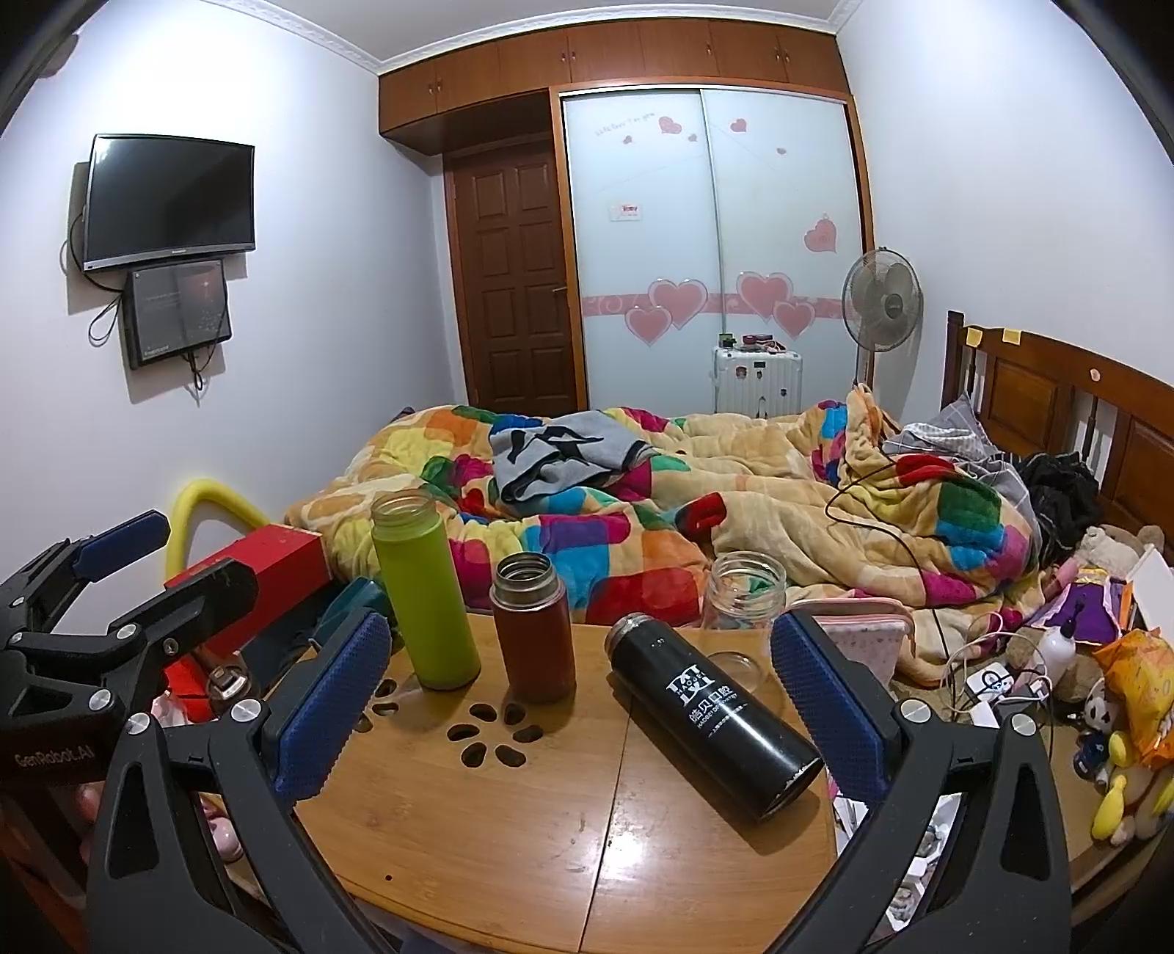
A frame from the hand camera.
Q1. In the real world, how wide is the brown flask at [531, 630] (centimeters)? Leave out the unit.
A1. 5.9

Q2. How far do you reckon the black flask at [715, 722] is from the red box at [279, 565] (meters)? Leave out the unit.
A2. 0.662

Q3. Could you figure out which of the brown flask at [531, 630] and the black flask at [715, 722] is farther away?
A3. brown flask

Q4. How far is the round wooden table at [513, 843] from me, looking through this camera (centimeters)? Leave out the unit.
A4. 23.6

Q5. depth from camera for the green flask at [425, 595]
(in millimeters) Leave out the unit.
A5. 346

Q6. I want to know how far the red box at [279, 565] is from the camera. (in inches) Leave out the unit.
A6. 23.8

